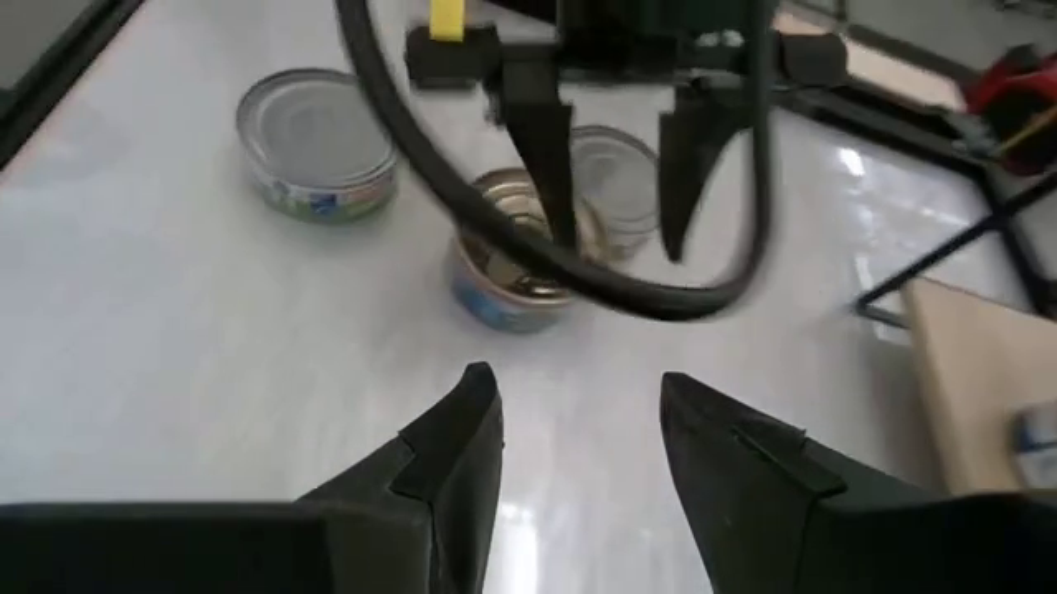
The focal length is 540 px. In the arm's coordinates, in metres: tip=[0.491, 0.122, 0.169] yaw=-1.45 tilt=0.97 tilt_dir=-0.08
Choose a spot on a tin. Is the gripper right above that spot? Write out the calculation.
Tin: at (321, 155)
Where the gripper would land: (456, 535)
Error right in the picture ≈ -0.094 m
Error up in the picture ≈ 0.171 m
Picture right, in the arm's axes = (cos(yaw), sin(yaw)) = (cos(-1.45), sin(-1.45)) = (0.121, -0.993)
Picture up, in the arm's axes = (-sin(yaw), cos(yaw)) = (0.993, 0.121)
Move = error right × picture right + error up × picture up = -0.094 × (0.121, -0.993) + 0.171 × (0.993, 0.121) = (0.158, 0.114) m
Target = tip + move = (0.491, 0.122) + (0.158, 0.114) = (0.649, 0.236) m
Distance to move = √(0.158² + 0.114²) = 0.195 m
Lined up (within 0.02 m)? 0.195 ≥ 0.02, so no
